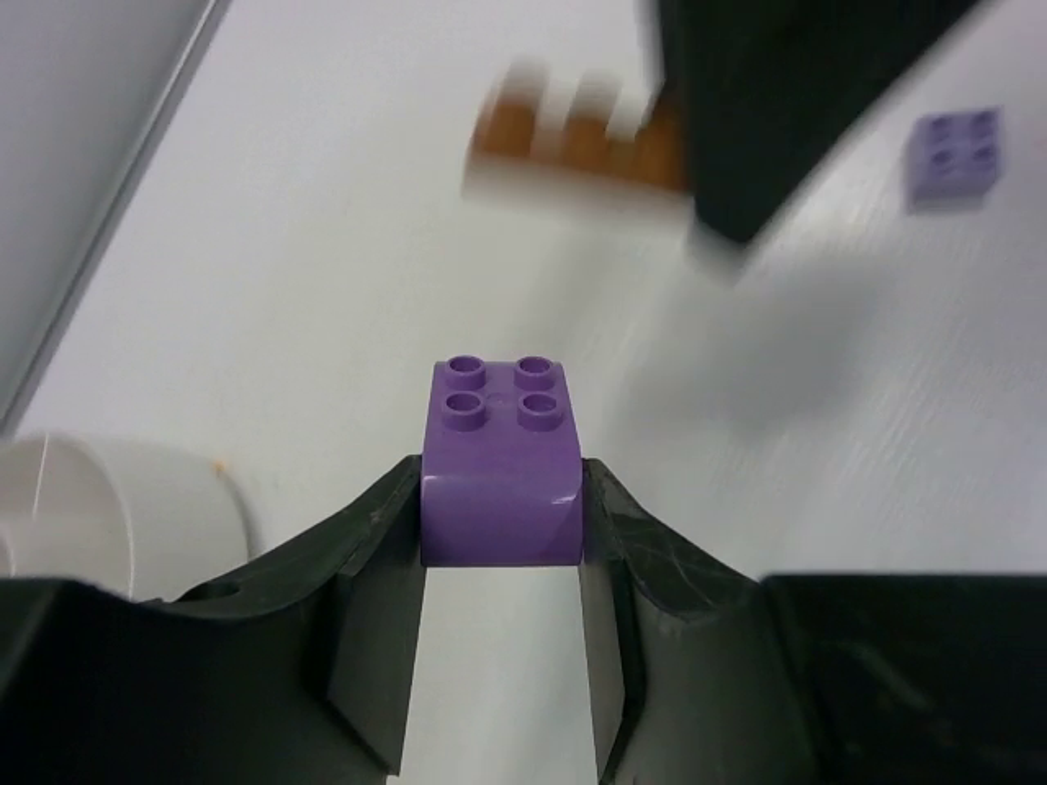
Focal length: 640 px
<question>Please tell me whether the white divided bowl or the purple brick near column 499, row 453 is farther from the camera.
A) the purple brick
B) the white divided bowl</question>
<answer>B</answer>
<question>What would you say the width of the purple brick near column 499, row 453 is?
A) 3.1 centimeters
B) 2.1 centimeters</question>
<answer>A</answer>
